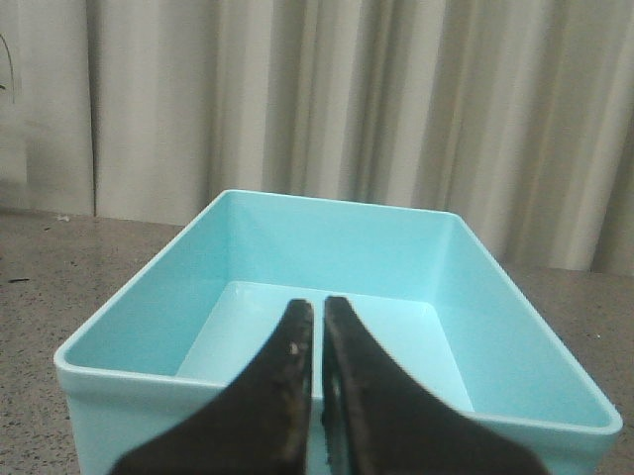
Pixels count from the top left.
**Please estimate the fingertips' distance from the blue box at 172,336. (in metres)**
0.262 metres

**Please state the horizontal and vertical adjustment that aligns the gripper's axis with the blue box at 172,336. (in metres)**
left 0.101 metres and down 0.131 metres

